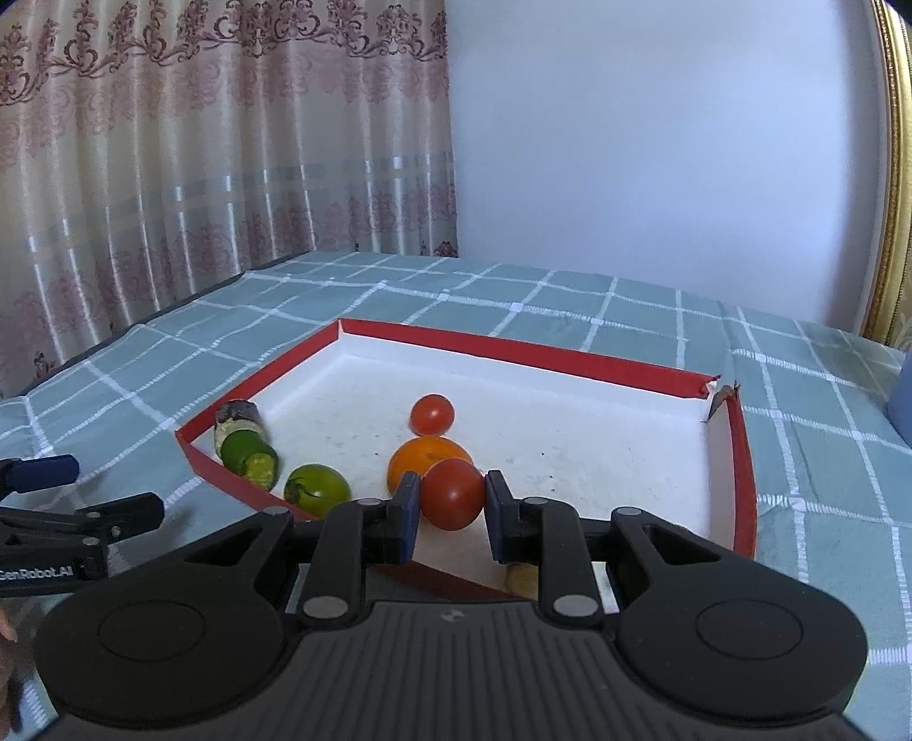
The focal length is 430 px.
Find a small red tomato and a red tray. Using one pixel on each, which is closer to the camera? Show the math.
Small red tomato: pixel (432, 414), depth ≈ 26.4 cm
Red tray: pixel (513, 346), depth ≈ 31.6 cm
Depths: 26.4 < 31.6
Closer to the camera: small red tomato
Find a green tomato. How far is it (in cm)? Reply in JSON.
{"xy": [318, 488], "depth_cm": 19.6}
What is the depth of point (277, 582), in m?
0.070
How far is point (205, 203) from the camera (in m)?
0.823
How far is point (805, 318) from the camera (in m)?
0.723
